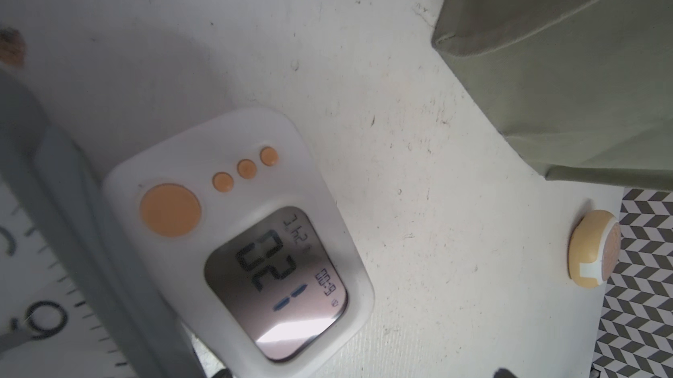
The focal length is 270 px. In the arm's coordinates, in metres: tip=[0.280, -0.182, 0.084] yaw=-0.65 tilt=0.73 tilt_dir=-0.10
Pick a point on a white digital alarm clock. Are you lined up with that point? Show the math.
White digital alarm clock: at (222, 201)
Spot straight below the gripper: (305, 336)
Error right in the image ≈ -0.030 m
Error up in the image ≈ 0.055 m
Image right, in the arm's axes = (cos(yaw), sin(yaw)) = (cos(-0.65), sin(-0.65)) = (0.796, -0.605)
Image up, in the arm's axes = (-sin(yaw), cos(yaw)) = (0.605, 0.796)
Move = error right × image right + error up × image up = -0.030 × (0.796, -0.605) + 0.055 × (0.605, 0.796) = (0.009, 0.062) m
Target = tip + move = (0.280, -0.182) + (0.009, 0.062) = (0.289, -0.120) m
Distance to move = √(0.009² + 0.062²) = 0.063 m
Lined up (within 0.02 m)? 0.063 ≥ 0.02, so no
